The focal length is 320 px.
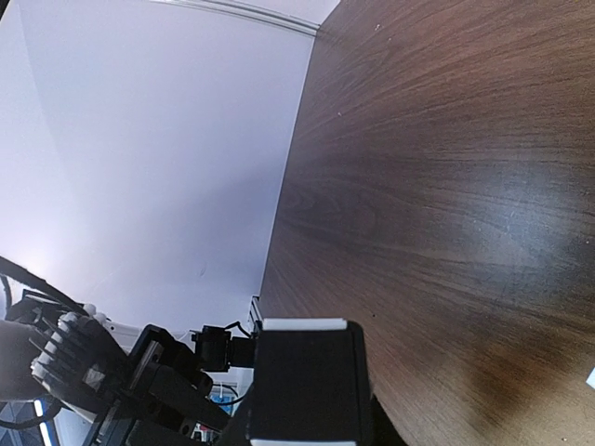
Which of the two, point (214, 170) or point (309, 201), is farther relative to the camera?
point (214, 170)

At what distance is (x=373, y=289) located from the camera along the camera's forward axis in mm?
282

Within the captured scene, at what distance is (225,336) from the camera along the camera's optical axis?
561 millimetres

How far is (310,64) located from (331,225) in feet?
1.56

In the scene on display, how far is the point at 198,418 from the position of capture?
0.15m

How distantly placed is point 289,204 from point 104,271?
0.50 metres

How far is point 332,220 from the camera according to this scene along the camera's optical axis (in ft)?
1.33

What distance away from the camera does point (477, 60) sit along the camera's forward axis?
7.40 inches

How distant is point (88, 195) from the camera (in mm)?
646

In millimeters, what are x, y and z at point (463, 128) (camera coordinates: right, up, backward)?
(116, 67, -200)

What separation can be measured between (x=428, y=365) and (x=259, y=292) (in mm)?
638

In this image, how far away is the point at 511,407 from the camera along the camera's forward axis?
12.0 cm

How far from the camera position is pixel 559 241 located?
12.0 cm

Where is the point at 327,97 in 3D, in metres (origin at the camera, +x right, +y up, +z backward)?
(0.044, 0.213, -0.512)

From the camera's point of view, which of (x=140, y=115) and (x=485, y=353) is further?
(x=140, y=115)

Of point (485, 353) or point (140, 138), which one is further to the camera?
point (140, 138)

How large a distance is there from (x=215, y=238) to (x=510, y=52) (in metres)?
0.70

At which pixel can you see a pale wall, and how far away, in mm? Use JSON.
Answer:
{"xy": [139, 140], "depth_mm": 667}
